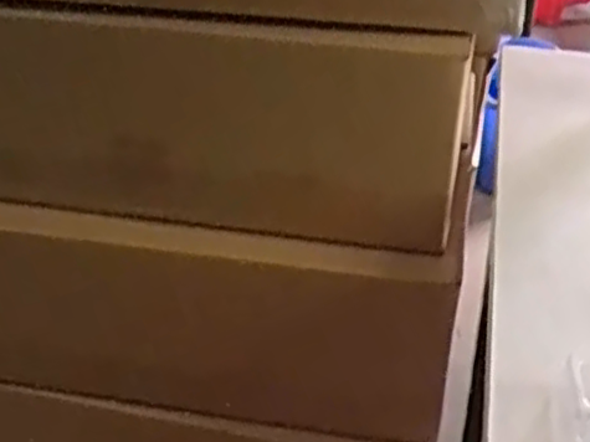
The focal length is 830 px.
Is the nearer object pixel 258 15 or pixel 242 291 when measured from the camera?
pixel 258 15

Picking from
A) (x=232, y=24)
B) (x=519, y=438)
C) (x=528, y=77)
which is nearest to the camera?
(x=519, y=438)

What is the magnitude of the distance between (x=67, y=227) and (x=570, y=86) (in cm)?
59.2

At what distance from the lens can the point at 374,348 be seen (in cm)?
90.3

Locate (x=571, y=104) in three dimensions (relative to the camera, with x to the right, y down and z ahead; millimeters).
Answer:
(318, -133, 943)

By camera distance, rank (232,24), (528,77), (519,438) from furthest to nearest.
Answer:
(528,77) → (232,24) → (519,438)

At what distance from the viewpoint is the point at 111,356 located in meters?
0.99

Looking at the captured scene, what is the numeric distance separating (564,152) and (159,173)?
0.43 metres

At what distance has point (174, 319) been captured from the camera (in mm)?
953

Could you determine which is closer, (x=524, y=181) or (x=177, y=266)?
(x=524, y=181)

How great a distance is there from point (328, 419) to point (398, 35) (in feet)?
1.49

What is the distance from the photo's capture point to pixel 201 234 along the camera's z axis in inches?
35.00

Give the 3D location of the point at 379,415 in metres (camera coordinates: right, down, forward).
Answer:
(0.095, 0.217, 0.939)

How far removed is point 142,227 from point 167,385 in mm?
216

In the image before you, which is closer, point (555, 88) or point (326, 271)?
point (326, 271)

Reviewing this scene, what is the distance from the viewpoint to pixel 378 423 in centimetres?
94.0

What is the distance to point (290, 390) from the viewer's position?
96.1cm

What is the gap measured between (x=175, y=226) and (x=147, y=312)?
11.8cm

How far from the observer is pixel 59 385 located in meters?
1.02

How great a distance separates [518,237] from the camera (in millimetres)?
724

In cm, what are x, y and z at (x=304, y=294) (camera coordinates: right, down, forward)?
(1.1, 7.9, 89.2)

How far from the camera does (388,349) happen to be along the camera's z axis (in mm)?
897

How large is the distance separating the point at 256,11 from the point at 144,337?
1.306ft
